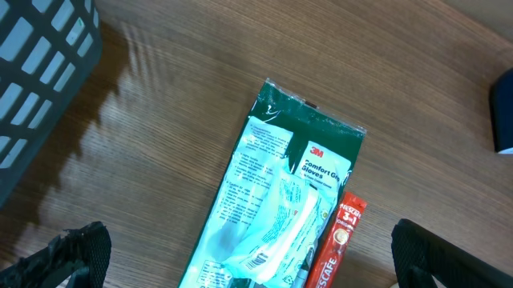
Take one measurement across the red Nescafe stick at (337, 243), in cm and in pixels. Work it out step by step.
Physical size ≈ 2.6 cm
Edge pixels: (326, 239), (346, 248)
Apparent size = √((346 - 326)² + (248 - 239)²) = 22 px
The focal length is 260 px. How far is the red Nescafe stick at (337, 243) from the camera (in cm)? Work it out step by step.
Depth = focal length × physical size / apparent size = 260 × 2.6 / 22 = 30.7 cm
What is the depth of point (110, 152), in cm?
26.9
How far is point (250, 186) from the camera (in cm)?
27.6
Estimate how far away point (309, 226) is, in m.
0.252
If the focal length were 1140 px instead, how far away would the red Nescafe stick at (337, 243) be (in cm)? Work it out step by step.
Depth = focal length × physical size / apparent size = 1140 × 2.6 / 22 = 134.7 cm
